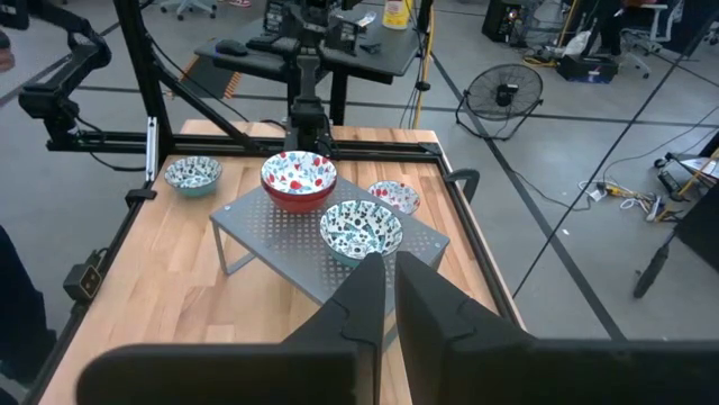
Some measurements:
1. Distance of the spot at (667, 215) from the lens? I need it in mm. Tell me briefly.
From the viewpoint of this photo, the spot at (667, 215) is 2297mm away.
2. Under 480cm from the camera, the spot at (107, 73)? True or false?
true
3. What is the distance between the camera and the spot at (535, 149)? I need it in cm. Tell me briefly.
In this image, the depth of the spot at (535, 149) is roughly 284.6cm.
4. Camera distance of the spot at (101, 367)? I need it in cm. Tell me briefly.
The distance from the camera to the spot at (101, 367) is 3.5cm.
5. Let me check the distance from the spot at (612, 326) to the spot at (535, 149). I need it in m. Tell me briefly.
The spot at (535, 149) lies at a distance from the spot at (612, 326) of about 1.558m.
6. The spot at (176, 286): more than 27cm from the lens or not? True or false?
true
